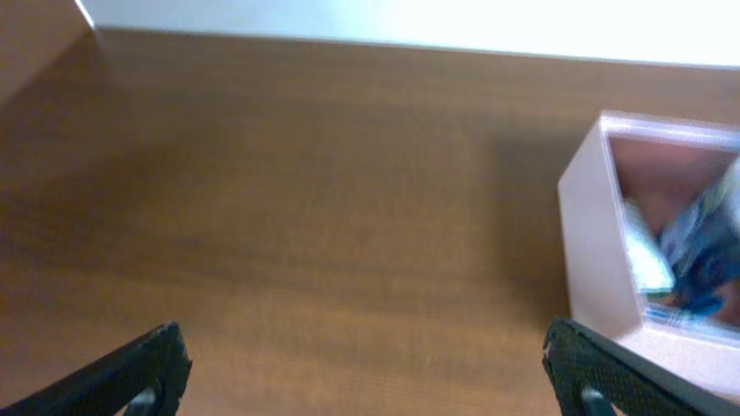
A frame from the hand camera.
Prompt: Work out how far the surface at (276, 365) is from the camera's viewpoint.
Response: 297 millimetres, roughly.

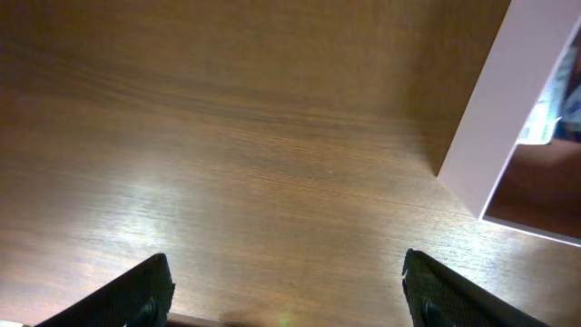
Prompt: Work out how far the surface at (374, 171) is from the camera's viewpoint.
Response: 334 millimetres, roughly.

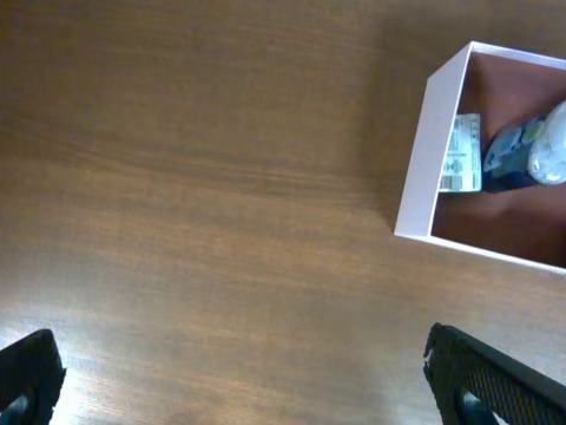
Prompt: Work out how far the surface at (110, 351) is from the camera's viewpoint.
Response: 437 millimetres, roughly.

